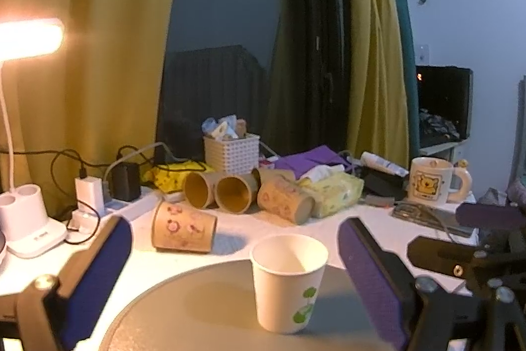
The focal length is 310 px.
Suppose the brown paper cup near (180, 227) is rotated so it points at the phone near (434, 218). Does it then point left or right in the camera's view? Right
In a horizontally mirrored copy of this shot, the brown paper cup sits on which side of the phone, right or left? Right
